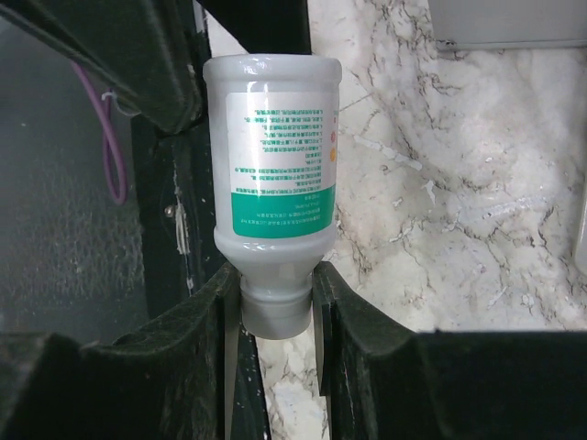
What's the depth of the point at <501, 258> in this frame, in m? Answer: ~0.244 m
Where along the depth axis is the point at <306, 212>, counting from the camera, in m? Answer: ~0.115 m
Compare the depth of the point at <491, 220> and the point at <223, 282>; which is closer to the camera? Answer: the point at <223, 282>
